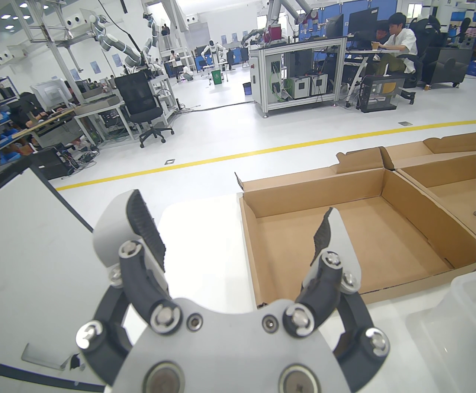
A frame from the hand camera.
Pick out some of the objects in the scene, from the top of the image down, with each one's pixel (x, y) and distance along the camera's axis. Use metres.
computer monitor: [366, 20]; 2.083 m
computer monitor: [334, 25]; 2.495 m
green bin: [216, 74]; 5.277 m
blue bin: [247, 86]; 3.981 m
computer monitor: [83, 87]; 3.430 m
black computer tower: [376, 93]; 2.394 m
computer monitor: [51, 94]; 2.847 m
black office chair: [142, 106]; 2.813 m
black computer tower: [50, 161]; 2.524 m
open cardboard box: [404, 241]; 0.296 m

